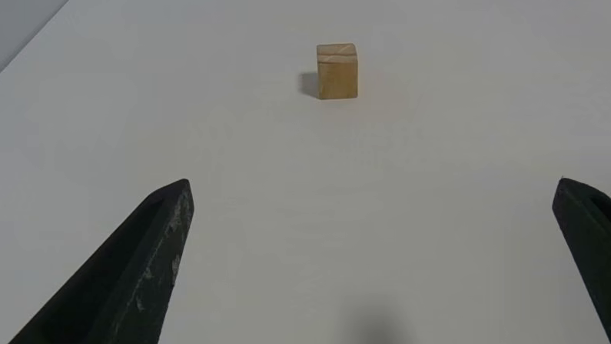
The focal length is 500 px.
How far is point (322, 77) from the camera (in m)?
0.308
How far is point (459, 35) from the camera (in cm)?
36.9
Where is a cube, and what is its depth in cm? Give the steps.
Position in the image: (337, 71)
Edge pixels: (337, 43), (338, 99)
Span in pixels = √((338 − 337)² + (99 − 43)²) = 56 px
Physical span ≈ 3.5 cm
Distance = focal length × physical span ÷ span in pixels = 500 × 3.5 ÷ 56 = 31.2 cm
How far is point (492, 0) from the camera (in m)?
0.408
